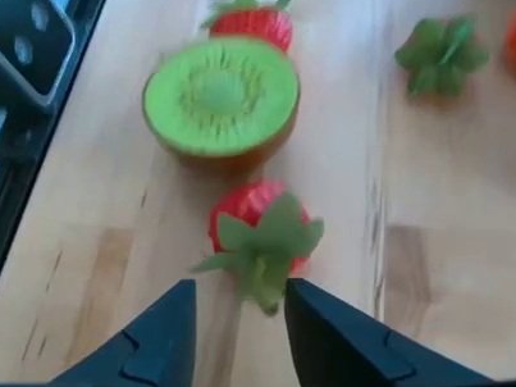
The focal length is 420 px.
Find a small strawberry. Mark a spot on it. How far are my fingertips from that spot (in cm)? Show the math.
Where the fingertips would meet: pixel (247, 292), depth ≈ 10.9 cm
Small strawberry: pixel (443, 54), depth ≈ 14.2 cm
Forward = object depth - fingertip depth = 14.2 - 10.9 = 3.3 cm
Right of the fingertips ≈ 7.1 cm
Down from the fingertips ≈ -7.6 cm
Total distance = √(forward² + right² + down²) = √(3.3² + 7.1² + (-7.6)²) = 10.9 cm
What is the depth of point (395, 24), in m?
0.17
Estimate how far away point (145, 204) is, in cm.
15.9
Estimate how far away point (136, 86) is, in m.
0.18
